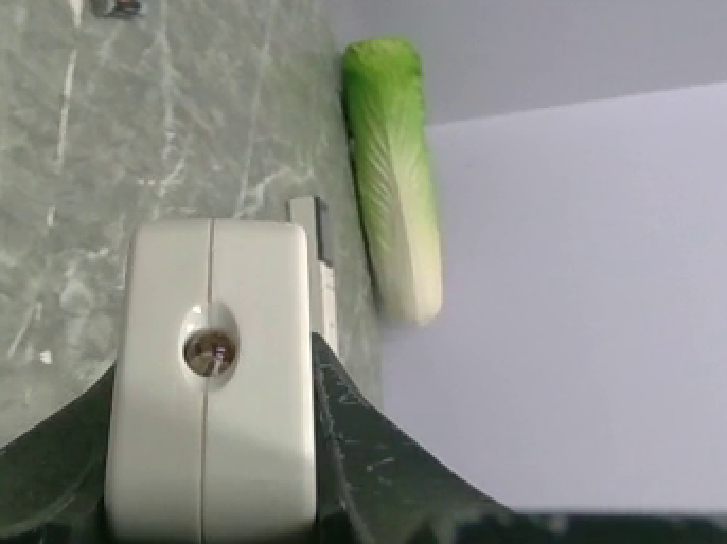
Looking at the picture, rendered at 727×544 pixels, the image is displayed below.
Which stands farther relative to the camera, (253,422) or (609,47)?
(609,47)

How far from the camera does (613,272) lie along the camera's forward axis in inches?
36.13

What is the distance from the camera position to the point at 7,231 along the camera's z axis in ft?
0.97

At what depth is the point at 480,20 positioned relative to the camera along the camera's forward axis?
2.846ft

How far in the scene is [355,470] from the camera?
0.09 metres

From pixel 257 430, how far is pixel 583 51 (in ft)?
2.99

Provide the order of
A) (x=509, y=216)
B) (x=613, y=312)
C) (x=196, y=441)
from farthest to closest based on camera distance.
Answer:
(x=509, y=216)
(x=613, y=312)
(x=196, y=441)

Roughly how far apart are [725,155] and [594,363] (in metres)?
0.27

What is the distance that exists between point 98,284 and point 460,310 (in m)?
0.63

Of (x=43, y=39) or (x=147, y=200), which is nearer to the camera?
(x=43, y=39)

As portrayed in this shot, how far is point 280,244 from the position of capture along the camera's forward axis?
0.293ft

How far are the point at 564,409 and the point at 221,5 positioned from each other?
0.55 m

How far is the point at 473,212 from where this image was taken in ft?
3.22

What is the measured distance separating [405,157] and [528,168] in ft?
0.69

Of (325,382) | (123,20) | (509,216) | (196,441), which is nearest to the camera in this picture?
(196,441)

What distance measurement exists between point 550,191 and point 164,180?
0.63 meters

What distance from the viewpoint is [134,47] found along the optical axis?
1.342ft

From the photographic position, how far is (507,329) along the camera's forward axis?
0.92 meters

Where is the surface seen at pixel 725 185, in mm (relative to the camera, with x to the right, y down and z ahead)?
(384, -94, 924)

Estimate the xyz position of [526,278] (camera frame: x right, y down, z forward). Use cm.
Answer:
(17.7, 0.6, 93.6)

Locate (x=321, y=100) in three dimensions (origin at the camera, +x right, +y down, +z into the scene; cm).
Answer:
(-4.0, -15.9, 76.7)

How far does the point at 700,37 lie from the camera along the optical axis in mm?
901

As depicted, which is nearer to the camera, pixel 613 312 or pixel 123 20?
pixel 123 20
